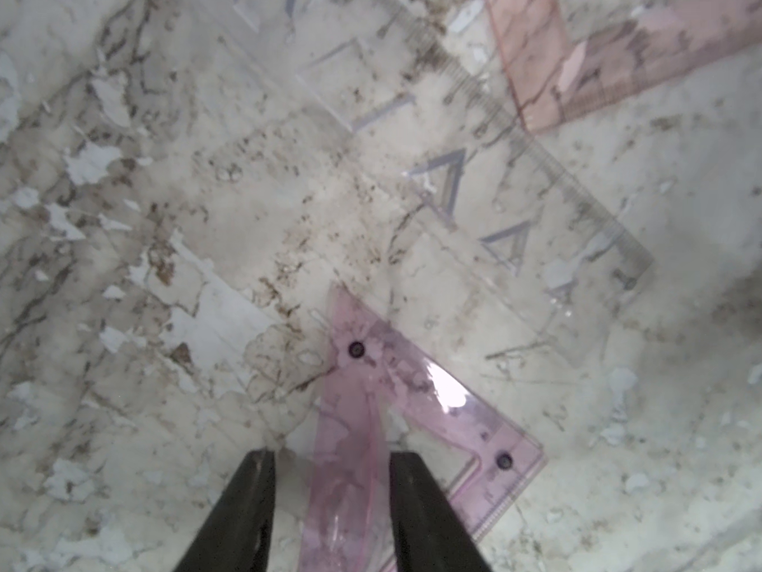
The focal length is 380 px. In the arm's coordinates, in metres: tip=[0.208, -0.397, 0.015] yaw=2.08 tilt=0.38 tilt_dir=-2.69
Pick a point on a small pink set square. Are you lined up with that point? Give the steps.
Small pink set square: at (402, 395)
Where the gripper would land: (328, 461)
Gap right in the image ~ 0.019 m
Gap up in the image ~ 0.017 m
Image right, in the arm's axes = (cos(yaw), sin(yaw)) = (cos(2.08), sin(2.08)) = (-0.487, 0.873)
Image up, in the arm's axes = (-sin(yaw), cos(yaw)) = (-0.873, -0.487)
Move = gap right * image right + gap up * image up = 0.019 * (-0.487, 0.873) + 0.017 * (-0.873, -0.487) = (-0.024, 0.008) m
New position = tip + move = (0.208, -0.397) + (-0.024, 0.008) = (0.184, -0.389) m
Distance to move = sqrt((-0.024)**2 + 0.008**2) = 0.025 m
Lined up (within 0.02 m)? 0.025 >= 0.02, so no
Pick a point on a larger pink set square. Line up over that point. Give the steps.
Larger pink set square: at (601, 29)
Where the gripper would land: (328, 461)
Gap right in the image ~ 0.062 m
Gap up in the image ~ 0.099 m
Image right, in the arm's axes = (cos(yaw), sin(yaw)) = (cos(2.08), sin(2.08)) = (-0.487, 0.873)
Image up, in the arm's axes = (-sin(yaw), cos(yaw)) = (-0.873, -0.487)
Move = gap right * image right + gap up * image up = 0.062 * (-0.487, 0.873) + 0.099 * (-0.873, -0.487) = (-0.117, 0.006) m
New position = tip + move = (0.208, -0.397) + (-0.117, 0.006) = (0.091, -0.391) m
Distance to move = sqrt((-0.117)**2 + 0.006**2) = 0.117 m
Lined up to begin with (within 0.02 m)? 0.117 >= 0.02, so no
